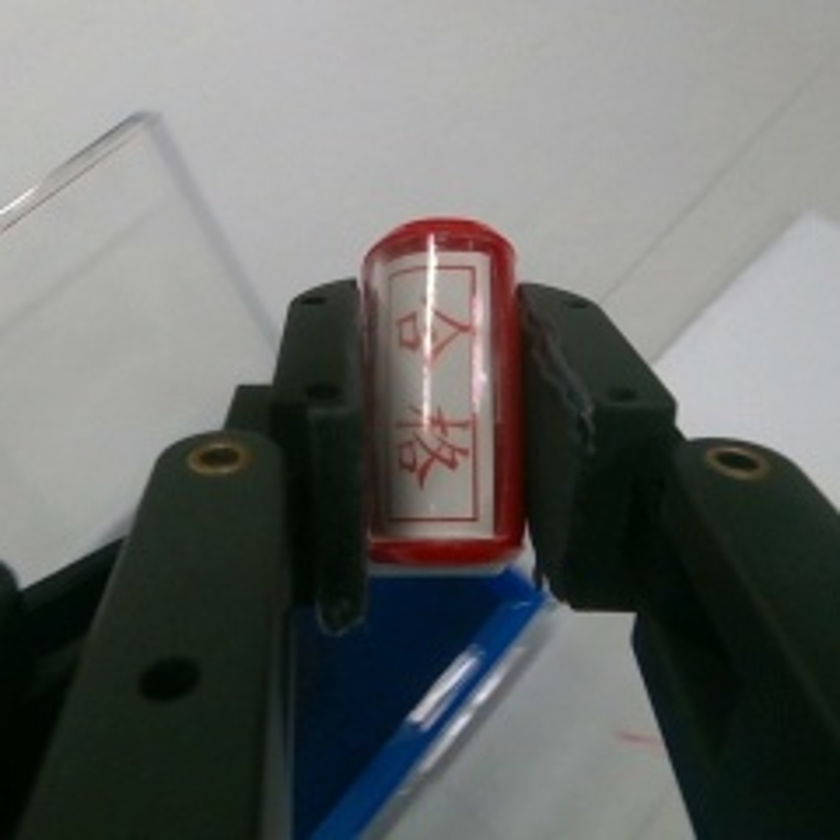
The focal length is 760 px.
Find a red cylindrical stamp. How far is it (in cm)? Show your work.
Pixel: (442, 495)
Edge pixels: (437, 218), (447, 565)
Apparent span = sqrt((447 - 437)^2 + (565 - 218)^2) = 347 px
Real span: about 4.8 cm
Distance = focal length * real span / apparent span = 760 * 4.8 / 347 = 10.5 cm
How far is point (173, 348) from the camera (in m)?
0.23
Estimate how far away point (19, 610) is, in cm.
6.4
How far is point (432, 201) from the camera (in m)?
0.26
